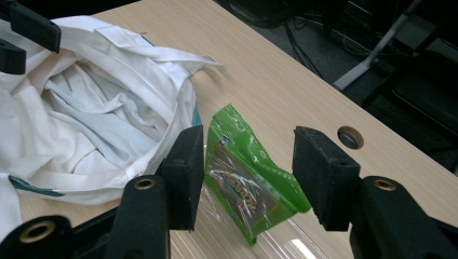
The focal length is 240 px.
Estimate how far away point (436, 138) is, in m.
1.277
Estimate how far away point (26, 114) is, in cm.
31.8
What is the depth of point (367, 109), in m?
1.328
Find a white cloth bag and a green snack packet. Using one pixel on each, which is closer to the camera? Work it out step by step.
White cloth bag: at (97, 107), depth ~ 35.3 cm
Green snack packet: at (256, 190), depth ~ 21.4 cm
Depths: 21.4 < 35.3
Closer to the camera: green snack packet
